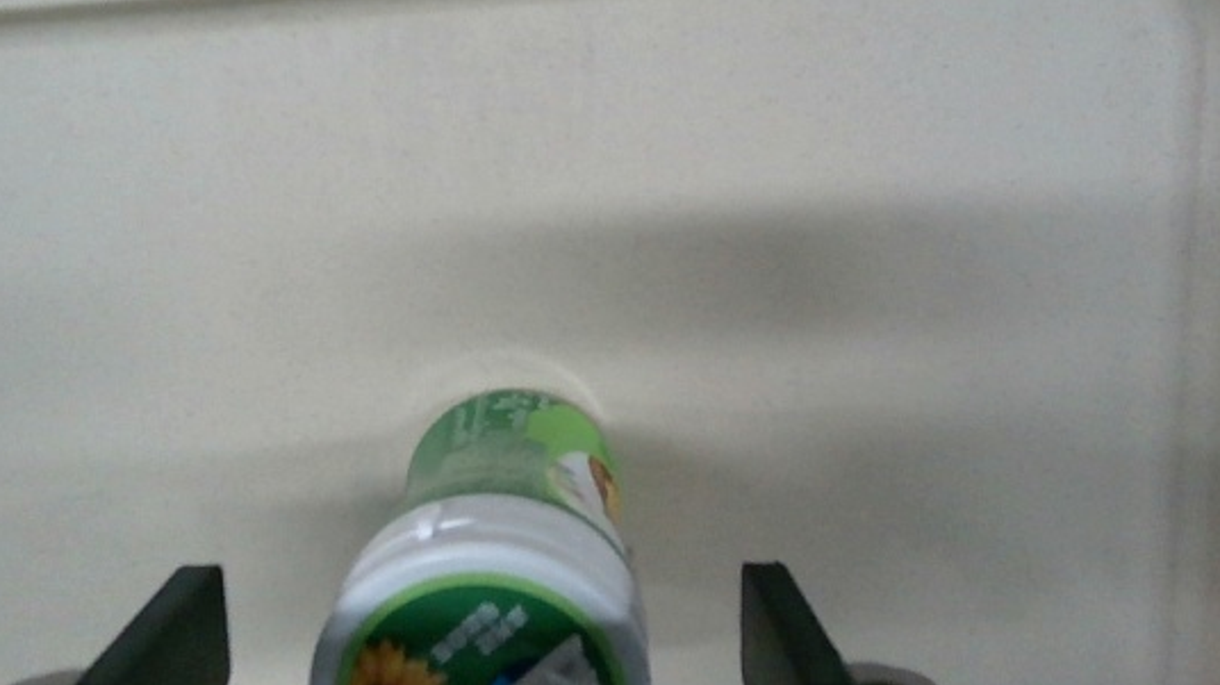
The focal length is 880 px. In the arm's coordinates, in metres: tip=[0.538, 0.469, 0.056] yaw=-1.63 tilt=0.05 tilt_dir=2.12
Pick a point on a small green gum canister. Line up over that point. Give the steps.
Small green gum canister: at (479, 672)
Where the gripper would land: (488, 570)
Offset right in the image ≈ 0.001 m
Offset up in the image ≈ -0.006 m
Image right, in the arm's axes = (cos(yaw), sin(yaw)) = (cos(-1.63), sin(-1.63)) = (-0.059, -0.998)
Image up, in the arm's axes = (-sin(yaw), cos(yaw)) = (0.998, -0.059)
Move = offset right × image right + offset up × image up = 0.001 × (-0.059, -0.998) + (-0.006) × (0.998, -0.059) = (-0.006, -0.001) m
Target = tip + move = (0.538, 0.469) + (-0.006, -0.001) = (0.532, 0.468) m
Length of the move = √((-0.006)² + (-0.001)²) = 0.006 m
Lined up before the move (within 0.02 m)? 0.006 < 0.02, so yes
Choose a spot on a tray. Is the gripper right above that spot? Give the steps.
Tray: at (875, 217)
Where the gripper would land: (488, 570)
Offset right in the image ≈ 0.086 m
Offset up in the image ≈ 0.055 m
Image right, in the arm's axes = (cos(yaw), sin(yaw)) = (cos(-1.63), sin(-1.63)) = (-0.059, -0.998)
Image up, in the arm's axes = (-sin(yaw), cos(yaw)) = (0.998, -0.059)
Move = offset right × image right + offset up × image up = 0.086 × (-0.059, -0.998) + 0.055 × (0.998, -0.059) = (0.050, -0.089) m
Target = tip + move = (0.538, 0.469) + (0.050, -0.089) = (0.588, 0.380) m
Length of the move = √(0.050² + (-0.089)²) = 0.102 m
Lined up (within 0.02 m)? 0.102 ≥ 0.02, so no
